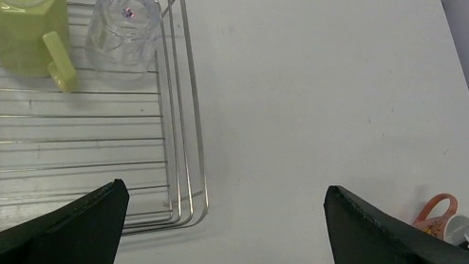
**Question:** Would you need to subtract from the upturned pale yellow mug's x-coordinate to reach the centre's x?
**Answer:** No.

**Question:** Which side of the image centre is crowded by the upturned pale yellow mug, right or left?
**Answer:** Left.

